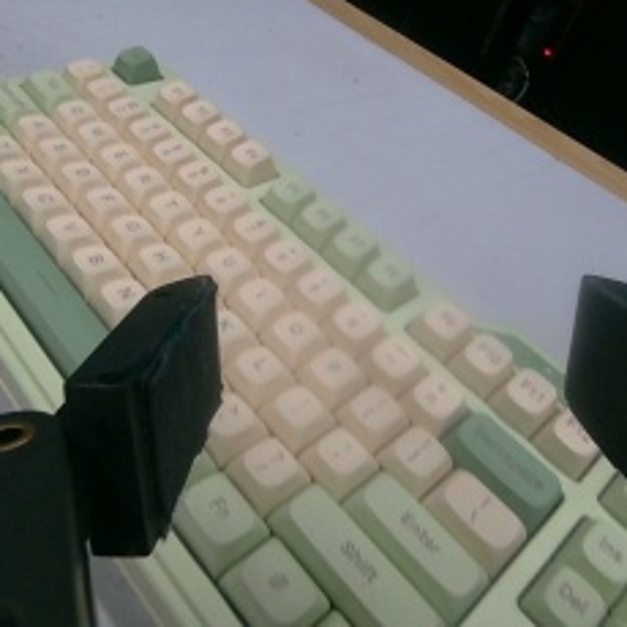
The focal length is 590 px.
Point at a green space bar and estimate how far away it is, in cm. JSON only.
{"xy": [58, 317], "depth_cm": 18.1}
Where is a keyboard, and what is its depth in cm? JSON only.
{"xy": [407, 497], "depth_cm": 16.5}
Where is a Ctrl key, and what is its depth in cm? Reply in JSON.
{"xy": [271, 590], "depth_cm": 14.0}
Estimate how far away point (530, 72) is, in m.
1.848
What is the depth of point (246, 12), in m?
0.476
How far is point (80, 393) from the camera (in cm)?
6.8
